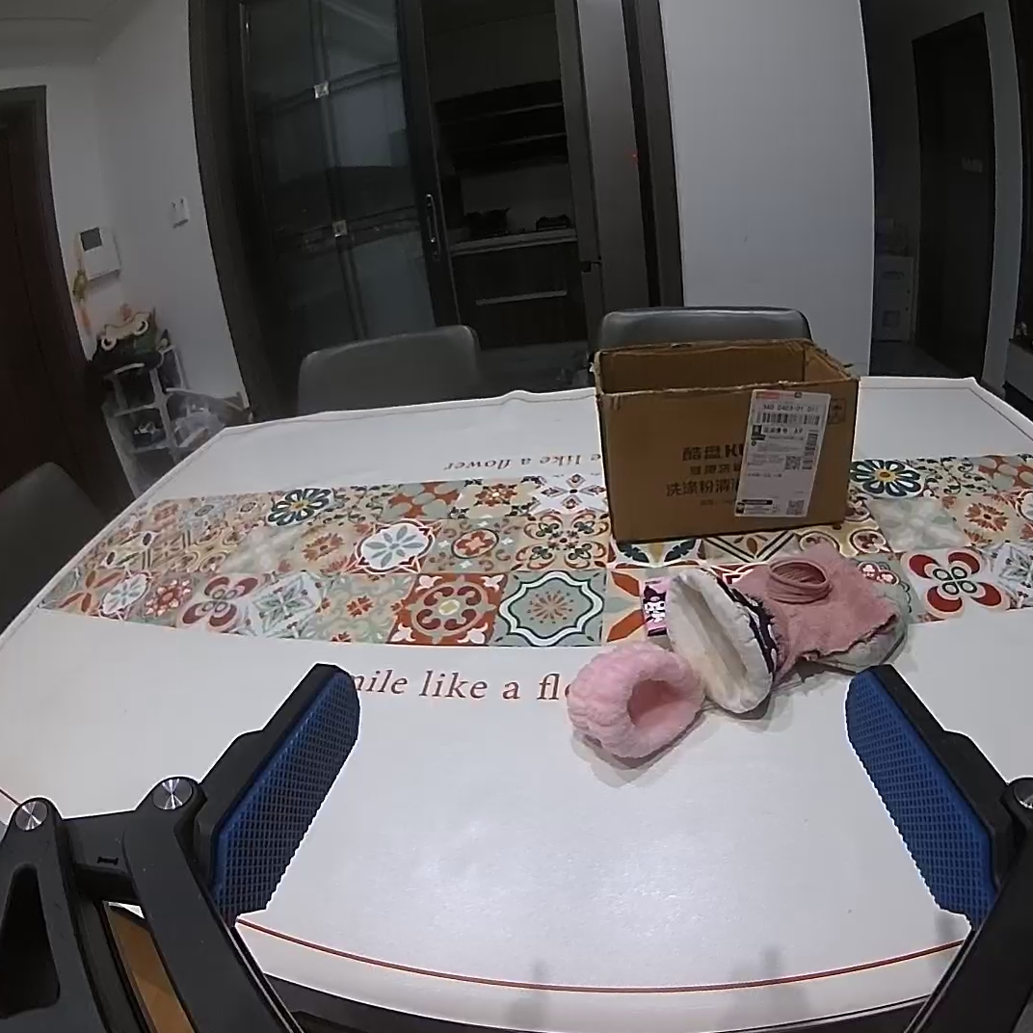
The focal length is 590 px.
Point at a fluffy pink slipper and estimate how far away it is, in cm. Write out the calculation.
Location: (638, 696)
Edges: (592, 739), (676, 656)
Apparent size = √((676 − 592)² + (739 − 656)²) = 118 px
True size ≈ 7.3 cm
Depth = focal length × true size / apparent size = 590 × 7.3 / 118 = 36.5 cm
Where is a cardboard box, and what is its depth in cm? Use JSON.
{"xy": [675, 409], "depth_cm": 49.4}
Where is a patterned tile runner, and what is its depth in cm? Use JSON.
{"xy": [520, 561], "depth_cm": 55.8}
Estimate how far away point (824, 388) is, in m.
0.485
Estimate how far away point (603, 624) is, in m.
0.473
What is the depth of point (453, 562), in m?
0.569
